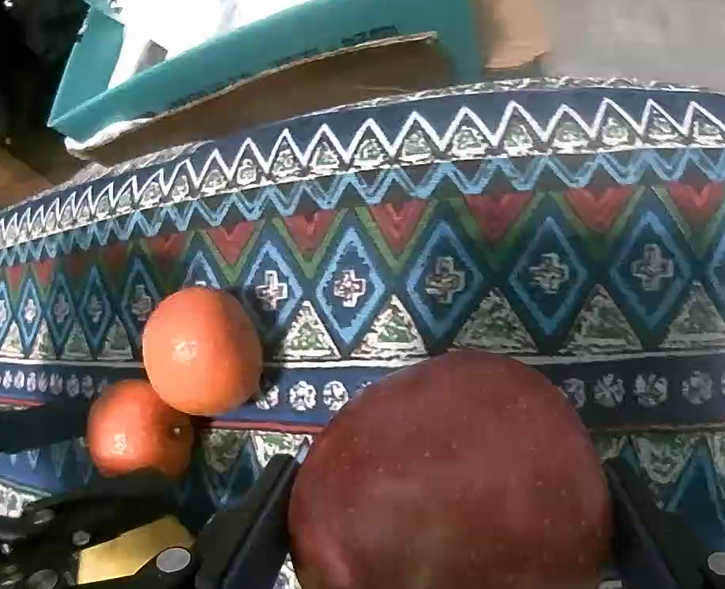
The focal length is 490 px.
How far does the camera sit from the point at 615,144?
150 mm

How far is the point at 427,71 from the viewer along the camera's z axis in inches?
13.07

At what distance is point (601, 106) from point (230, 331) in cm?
15.4

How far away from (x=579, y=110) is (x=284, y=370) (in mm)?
149

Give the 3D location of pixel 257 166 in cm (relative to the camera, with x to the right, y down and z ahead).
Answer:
(-4.5, -5.3, 19.6)

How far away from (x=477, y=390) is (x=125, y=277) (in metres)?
0.195

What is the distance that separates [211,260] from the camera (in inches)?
8.09

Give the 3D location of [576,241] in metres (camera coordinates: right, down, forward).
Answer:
(0.073, -0.019, 0.156)

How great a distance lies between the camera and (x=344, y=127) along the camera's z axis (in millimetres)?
186

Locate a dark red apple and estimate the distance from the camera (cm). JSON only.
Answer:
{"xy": [453, 501], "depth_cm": 7.3}

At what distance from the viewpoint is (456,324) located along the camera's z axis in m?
0.169

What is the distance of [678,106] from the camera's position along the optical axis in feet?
0.467

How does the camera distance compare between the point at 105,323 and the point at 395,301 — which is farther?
the point at 105,323

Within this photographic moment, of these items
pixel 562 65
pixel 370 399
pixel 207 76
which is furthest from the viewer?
pixel 562 65

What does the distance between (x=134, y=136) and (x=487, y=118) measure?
1.058 feet

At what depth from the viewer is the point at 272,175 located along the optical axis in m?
0.194

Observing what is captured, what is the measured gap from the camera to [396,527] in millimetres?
74

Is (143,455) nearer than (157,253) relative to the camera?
Yes

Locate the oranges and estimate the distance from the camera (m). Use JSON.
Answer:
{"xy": [139, 430], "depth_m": 0.165}
